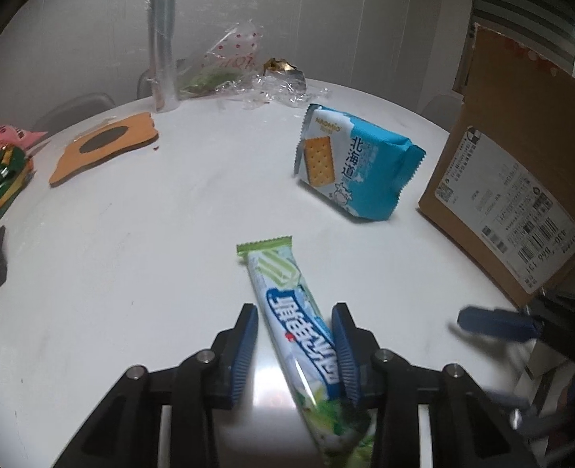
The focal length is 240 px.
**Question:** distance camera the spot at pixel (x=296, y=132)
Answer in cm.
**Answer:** 32.0 centimeters

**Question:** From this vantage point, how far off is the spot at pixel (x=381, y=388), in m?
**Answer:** 0.063 meters

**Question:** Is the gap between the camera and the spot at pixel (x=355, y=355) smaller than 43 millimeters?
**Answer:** no

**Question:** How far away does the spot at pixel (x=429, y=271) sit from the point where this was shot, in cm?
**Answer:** 16.2 centimeters

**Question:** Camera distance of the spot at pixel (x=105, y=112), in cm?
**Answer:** 45.7 centimeters

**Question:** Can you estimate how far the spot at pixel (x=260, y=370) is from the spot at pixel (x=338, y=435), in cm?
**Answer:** 5.2 centimeters

